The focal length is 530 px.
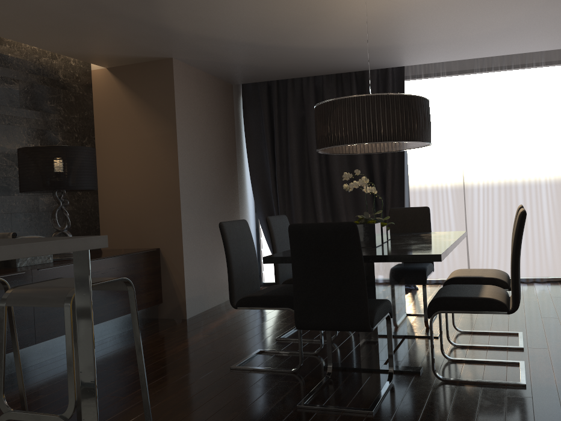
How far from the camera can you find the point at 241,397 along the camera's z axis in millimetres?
3024

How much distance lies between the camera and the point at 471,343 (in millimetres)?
3675

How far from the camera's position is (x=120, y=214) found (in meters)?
5.49

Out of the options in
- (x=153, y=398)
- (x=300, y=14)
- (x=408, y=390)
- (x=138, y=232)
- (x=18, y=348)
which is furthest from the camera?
(x=138, y=232)

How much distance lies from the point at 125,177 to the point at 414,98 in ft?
10.6

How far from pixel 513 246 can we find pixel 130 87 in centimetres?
402

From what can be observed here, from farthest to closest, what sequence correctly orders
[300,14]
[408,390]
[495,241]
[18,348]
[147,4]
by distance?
[495,241] → [300,14] → [147,4] → [408,390] → [18,348]

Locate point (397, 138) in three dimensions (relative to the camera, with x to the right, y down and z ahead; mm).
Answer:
(732, -452, 3249)

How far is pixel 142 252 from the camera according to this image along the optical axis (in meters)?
5.08

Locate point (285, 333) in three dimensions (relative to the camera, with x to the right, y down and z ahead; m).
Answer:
(0.04, 0.99, 4.29)

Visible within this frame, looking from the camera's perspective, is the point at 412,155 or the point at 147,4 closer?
the point at 147,4

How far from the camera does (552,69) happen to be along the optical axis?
5.61m

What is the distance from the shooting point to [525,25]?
4.39m

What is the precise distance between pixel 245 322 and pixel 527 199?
3425 mm

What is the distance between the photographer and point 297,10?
3.95 meters

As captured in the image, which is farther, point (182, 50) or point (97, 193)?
point (97, 193)

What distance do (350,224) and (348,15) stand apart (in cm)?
219

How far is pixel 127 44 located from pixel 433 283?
414 centimetres

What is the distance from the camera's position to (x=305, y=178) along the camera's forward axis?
21.1 feet

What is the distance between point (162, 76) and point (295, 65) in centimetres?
136

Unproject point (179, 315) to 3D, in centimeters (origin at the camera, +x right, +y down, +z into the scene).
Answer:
(-96, 100, 524)

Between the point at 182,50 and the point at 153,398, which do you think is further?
the point at 182,50

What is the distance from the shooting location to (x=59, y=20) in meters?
4.09
